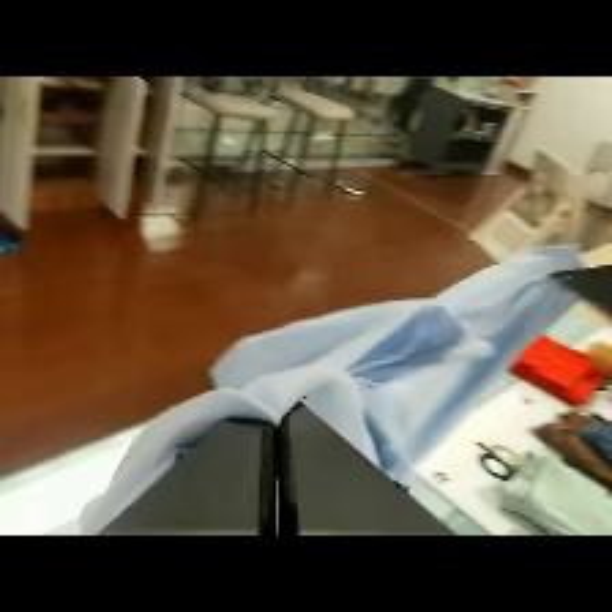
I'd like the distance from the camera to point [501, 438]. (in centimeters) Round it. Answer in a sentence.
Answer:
Point [501, 438] appears at a camera distance of 125 centimeters.
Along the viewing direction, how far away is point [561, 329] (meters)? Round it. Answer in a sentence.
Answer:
The estimated depth of point [561, 329] from the camera is 1.83 meters.
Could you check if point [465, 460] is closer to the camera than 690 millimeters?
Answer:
no
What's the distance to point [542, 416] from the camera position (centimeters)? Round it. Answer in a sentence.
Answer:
Looking through the camera, point [542, 416] is about 137 centimeters away.
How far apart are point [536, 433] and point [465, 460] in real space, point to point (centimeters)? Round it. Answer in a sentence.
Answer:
Point [536, 433] and point [465, 460] are 24 centimeters apart.
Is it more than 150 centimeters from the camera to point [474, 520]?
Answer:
no
